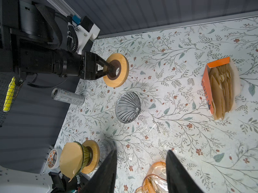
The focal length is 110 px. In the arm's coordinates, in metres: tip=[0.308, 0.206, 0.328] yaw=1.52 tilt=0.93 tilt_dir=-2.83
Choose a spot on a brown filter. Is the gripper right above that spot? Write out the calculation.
Brown filter: at (71, 160)
Going straight down, the gripper lands at: (181, 143)
Gap right in the image ≈ -0.305 m
Gap up in the image ≈ -0.040 m
Image right, in the arm's axes = (cos(yaw), sin(yaw)) = (cos(1.52), sin(1.52)) = (0.051, 0.999)
Image up, in the arm's axes = (-sin(yaw), cos(yaw)) = (-0.999, 0.051)
Move = gap right × image right + gap up × image up = -0.305 × (0.051, 0.999) + (-0.040) × (-0.999, 0.051) = (0.024, -0.307) m
Target = tip + move = (0.308, 0.206) + (0.024, -0.307) = (0.332, -0.101) m
Distance to move = √(0.024² + (-0.307)²) = 0.308 m
Lined up (within 0.02 m)? 0.308 ≥ 0.02, so no
